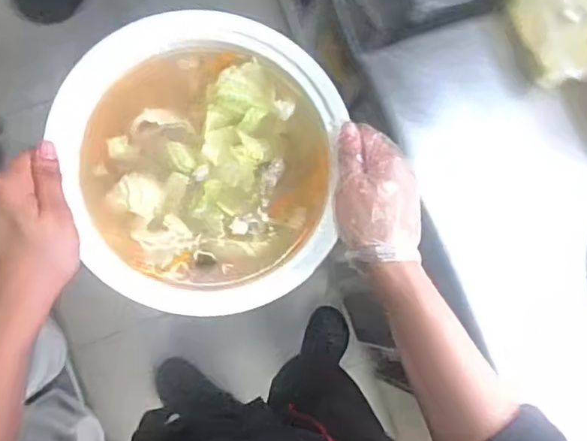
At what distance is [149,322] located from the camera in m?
1.305

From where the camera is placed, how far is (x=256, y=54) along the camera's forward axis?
0.463m

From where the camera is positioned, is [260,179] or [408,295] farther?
[260,179]

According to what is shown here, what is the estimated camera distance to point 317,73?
0.457m

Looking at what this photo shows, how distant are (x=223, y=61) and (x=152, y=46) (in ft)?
0.188

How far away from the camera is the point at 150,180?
0.452 m

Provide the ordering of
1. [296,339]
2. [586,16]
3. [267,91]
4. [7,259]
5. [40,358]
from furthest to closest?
[296,339]
[40,358]
[586,16]
[267,91]
[7,259]

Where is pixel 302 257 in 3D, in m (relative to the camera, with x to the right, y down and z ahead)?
(0.007, 0.029, 0.441)

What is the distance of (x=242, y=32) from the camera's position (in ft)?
1.496

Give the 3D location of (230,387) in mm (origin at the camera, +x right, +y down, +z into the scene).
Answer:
(-149, 392, 1299)

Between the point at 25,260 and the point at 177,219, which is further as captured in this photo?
the point at 177,219

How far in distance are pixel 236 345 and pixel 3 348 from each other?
983mm

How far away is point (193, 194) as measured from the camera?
0.452 meters

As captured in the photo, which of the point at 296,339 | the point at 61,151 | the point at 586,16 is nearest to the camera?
the point at 61,151

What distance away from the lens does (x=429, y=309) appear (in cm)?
39.4

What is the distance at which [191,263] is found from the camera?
438 millimetres

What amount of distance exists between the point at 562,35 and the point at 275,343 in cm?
91.7

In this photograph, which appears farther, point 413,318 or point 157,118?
point 157,118

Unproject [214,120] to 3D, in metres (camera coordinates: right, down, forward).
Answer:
(-0.064, -0.081, 0.459)

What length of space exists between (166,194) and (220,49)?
0.126 meters

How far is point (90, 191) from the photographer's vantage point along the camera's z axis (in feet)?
1.442

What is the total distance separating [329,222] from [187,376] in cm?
93.8
